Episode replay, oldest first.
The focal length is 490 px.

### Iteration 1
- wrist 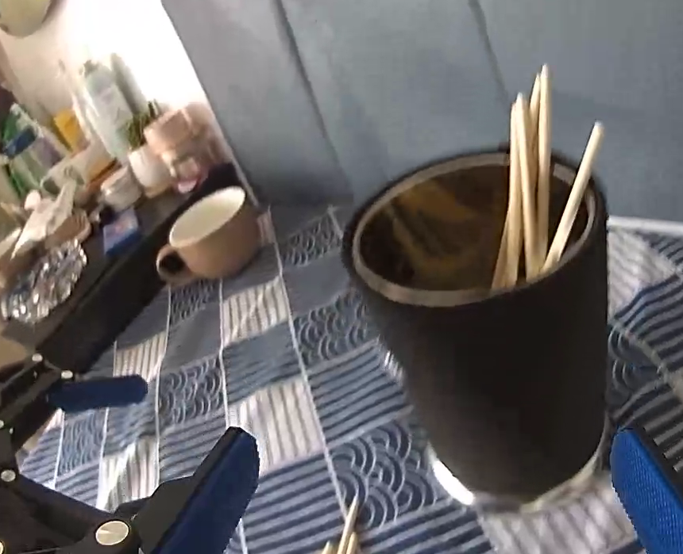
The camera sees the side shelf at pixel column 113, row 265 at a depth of 55 cm.
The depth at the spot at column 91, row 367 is 52 cm.
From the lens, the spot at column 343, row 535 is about 26 cm away.
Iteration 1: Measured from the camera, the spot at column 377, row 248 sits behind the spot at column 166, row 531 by 14 cm.

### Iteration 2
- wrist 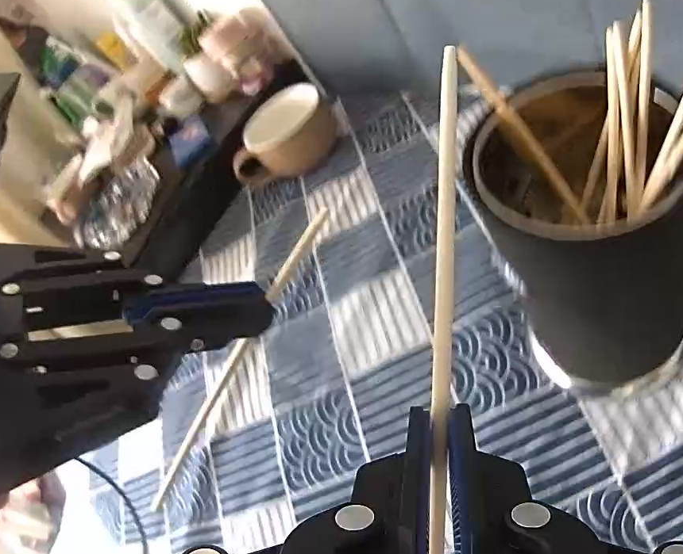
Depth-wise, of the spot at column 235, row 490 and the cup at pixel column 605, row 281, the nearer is the cup at pixel column 605, row 281.

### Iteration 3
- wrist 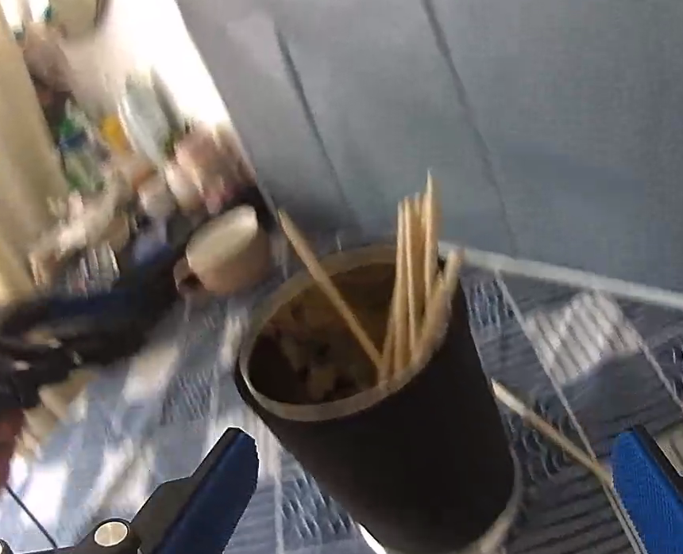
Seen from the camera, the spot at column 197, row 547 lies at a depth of 8 cm.
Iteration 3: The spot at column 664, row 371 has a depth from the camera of 29 cm.
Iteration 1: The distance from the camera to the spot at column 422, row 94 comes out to 41 cm.
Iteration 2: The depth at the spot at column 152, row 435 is 47 cm.
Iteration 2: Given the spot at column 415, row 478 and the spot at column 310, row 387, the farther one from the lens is the spot at column 310, row 387.
